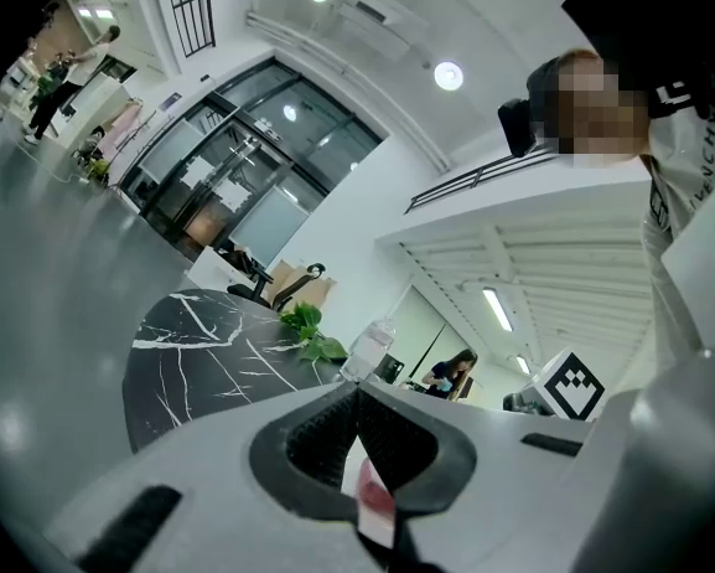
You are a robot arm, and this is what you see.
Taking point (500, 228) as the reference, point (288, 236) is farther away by 4.5ft.
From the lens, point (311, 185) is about 10.9ft away.
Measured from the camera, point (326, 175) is 11.1ft away.
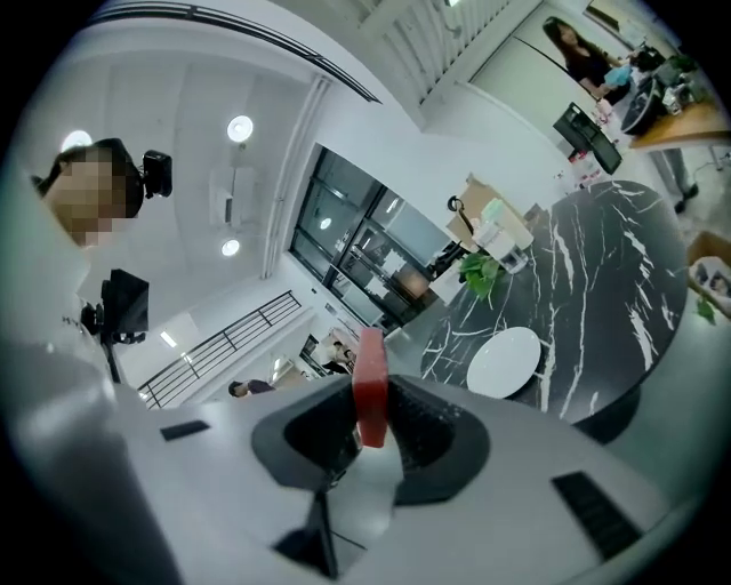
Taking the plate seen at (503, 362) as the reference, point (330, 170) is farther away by 11.7ft.
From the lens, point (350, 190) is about 12.5ft away.
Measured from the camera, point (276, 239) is 16.4ft away.
